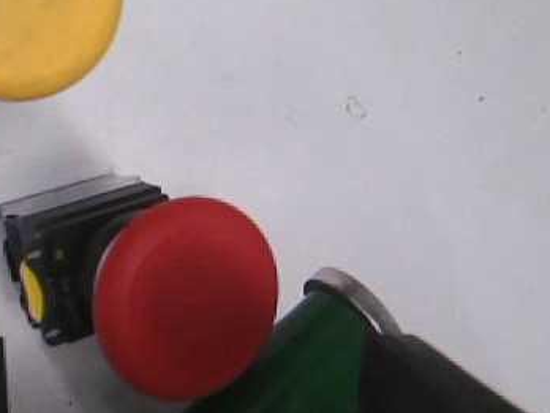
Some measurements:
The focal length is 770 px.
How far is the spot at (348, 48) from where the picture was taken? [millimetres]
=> The camera is 254 mm from the spot at (348, 48).
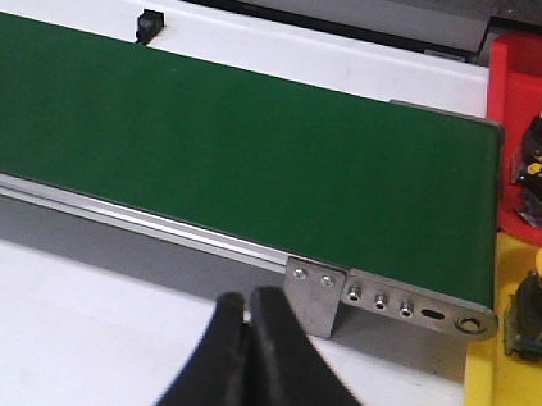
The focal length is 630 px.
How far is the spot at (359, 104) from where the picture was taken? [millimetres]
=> The camera is 436 mm from the spot at (359, 104).
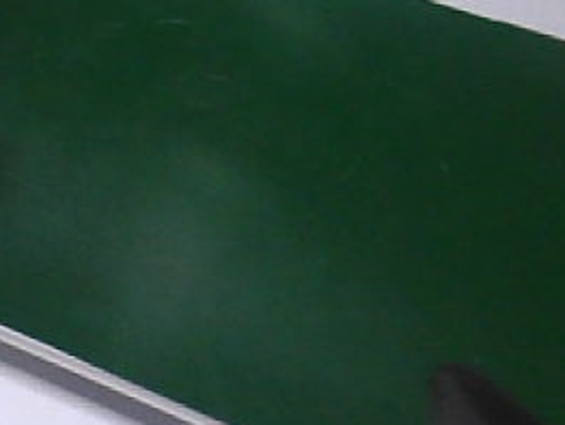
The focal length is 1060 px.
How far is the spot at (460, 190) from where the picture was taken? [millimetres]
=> The camera is 316 mm from the spot at (460, 190).
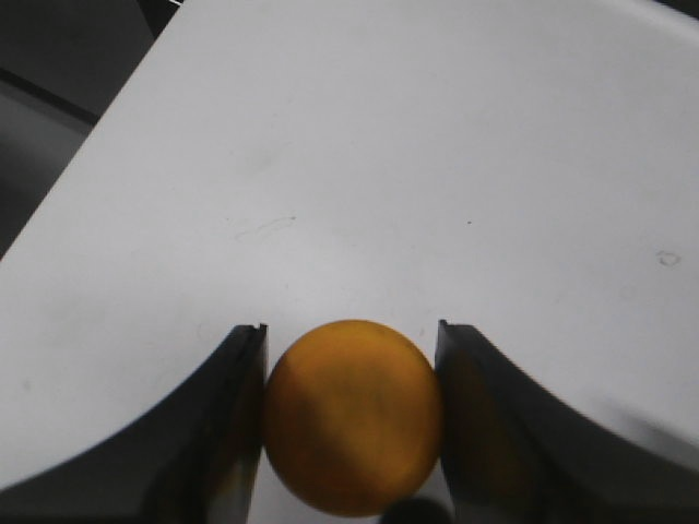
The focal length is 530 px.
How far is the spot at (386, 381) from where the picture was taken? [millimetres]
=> The camera is 109 mm from the spot at (386, 381).
